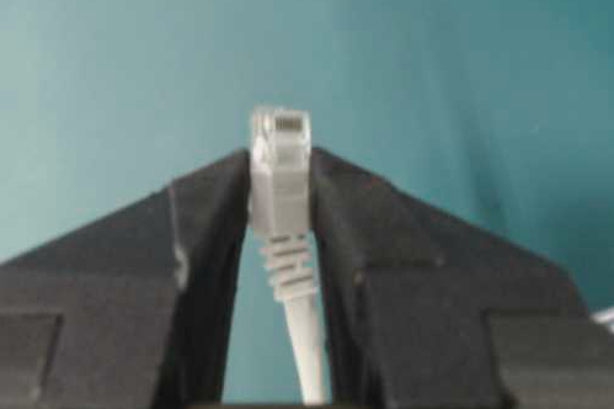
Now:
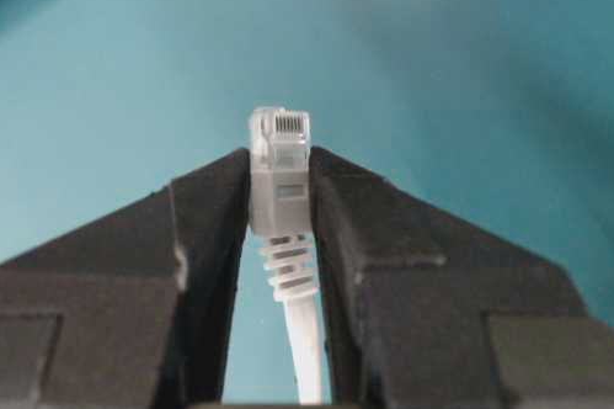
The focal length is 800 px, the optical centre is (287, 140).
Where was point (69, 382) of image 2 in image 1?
on the gripper
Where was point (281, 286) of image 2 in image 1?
moved
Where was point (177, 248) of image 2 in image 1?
on the gripper
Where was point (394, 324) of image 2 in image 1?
on the gripper
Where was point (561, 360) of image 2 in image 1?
on the gripper
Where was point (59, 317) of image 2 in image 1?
on the gripper
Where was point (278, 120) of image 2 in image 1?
moved
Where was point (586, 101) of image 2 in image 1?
out of view
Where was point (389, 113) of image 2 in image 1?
out of view
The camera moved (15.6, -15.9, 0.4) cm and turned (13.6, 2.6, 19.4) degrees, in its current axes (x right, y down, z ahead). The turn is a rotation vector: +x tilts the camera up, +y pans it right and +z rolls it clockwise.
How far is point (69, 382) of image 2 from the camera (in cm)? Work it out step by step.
Same point in image 1: it moves with the camera, so can't triangulate
Estimated depth: about 6.8 cm
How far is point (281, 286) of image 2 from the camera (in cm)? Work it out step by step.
Same point in image 1: it moved, so can't triangulate
Estimated depth: about 16.0 cm
